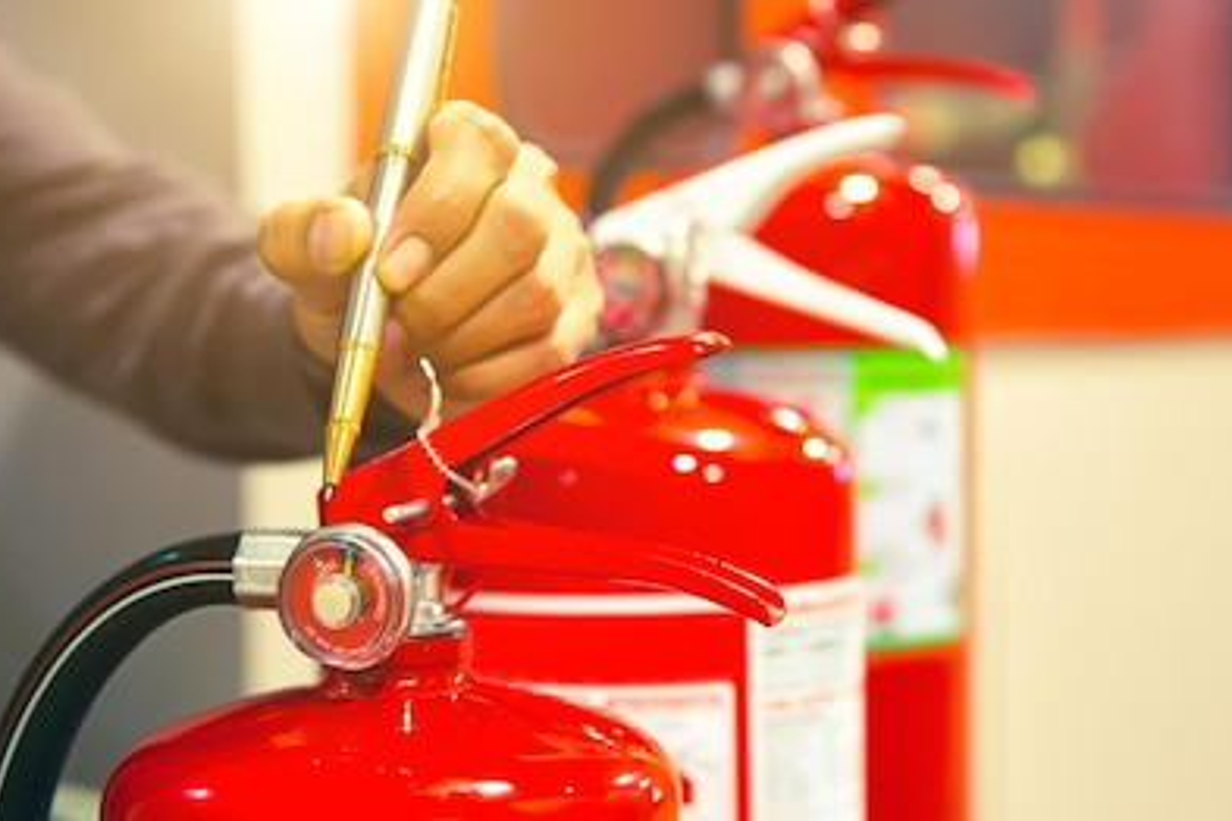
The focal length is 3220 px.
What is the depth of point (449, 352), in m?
0.906
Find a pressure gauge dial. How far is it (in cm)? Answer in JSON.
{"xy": [346, 596], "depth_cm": 81.3}
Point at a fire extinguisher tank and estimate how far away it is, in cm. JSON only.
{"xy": [691, 474], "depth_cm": 99.4}
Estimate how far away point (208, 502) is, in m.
1.182
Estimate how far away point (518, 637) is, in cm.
98.7
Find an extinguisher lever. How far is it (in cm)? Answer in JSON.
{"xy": [490, 437], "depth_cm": 83.8}
